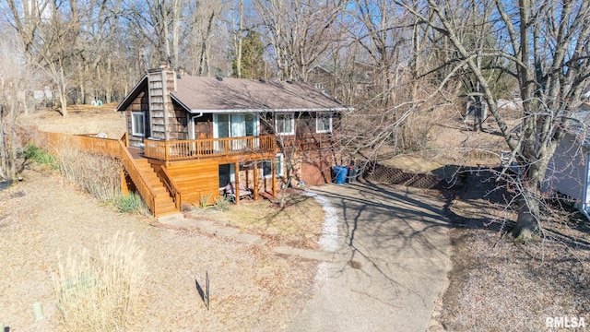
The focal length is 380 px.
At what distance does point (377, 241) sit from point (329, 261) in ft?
7.60

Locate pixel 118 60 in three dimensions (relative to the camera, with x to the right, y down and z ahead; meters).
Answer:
(-21.03, -12.57, 45.47)

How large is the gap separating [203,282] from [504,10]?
1072cm

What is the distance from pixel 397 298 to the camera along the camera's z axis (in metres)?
8.63

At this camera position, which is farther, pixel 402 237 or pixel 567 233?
pixel 402 237

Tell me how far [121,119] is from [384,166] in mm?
23507

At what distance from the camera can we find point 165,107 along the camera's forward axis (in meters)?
16.4

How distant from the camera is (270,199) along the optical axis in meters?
17.6

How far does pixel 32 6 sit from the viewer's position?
3169 cm

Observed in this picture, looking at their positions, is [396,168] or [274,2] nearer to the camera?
[396,168]

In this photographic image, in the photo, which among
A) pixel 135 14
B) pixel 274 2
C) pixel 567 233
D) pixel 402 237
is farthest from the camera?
pixel 135 14

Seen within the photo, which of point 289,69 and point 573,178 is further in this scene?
point 289,69

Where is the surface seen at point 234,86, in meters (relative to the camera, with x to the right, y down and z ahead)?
(-3.16, -4.17, 19.95)

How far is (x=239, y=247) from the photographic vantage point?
1114 centimetres

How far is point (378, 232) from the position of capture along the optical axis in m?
13.0

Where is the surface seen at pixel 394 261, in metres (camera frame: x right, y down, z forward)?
(2.76, 2.66, 10.64)

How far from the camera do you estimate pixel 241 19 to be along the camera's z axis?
3559cm

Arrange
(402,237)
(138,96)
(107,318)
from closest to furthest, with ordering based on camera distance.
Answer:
1. (107,318)
2. (402,237)
3. (138,96)

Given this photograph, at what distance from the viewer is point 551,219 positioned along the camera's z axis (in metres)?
11.5

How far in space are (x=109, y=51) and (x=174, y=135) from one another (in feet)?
107

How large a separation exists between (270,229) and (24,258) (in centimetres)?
711

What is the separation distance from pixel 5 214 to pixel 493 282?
15.5m

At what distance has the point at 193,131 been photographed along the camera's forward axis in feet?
53.8
